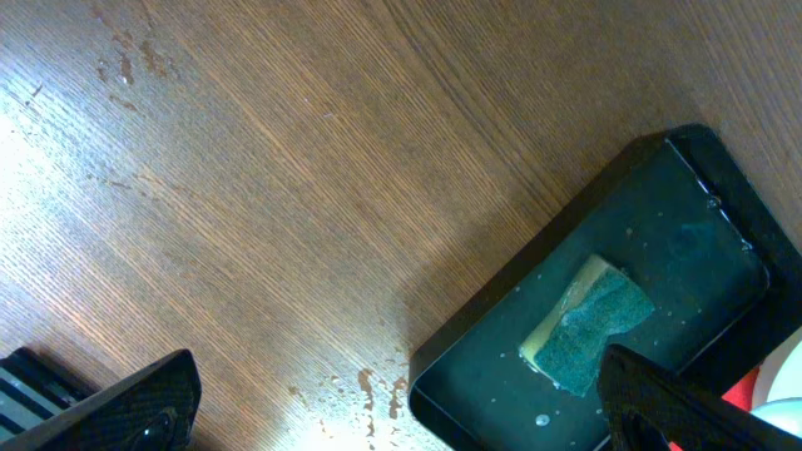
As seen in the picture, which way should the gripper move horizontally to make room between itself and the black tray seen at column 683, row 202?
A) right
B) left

B

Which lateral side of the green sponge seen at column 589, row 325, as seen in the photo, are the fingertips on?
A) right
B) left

B

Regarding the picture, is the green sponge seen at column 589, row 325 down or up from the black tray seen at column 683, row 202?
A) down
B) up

A

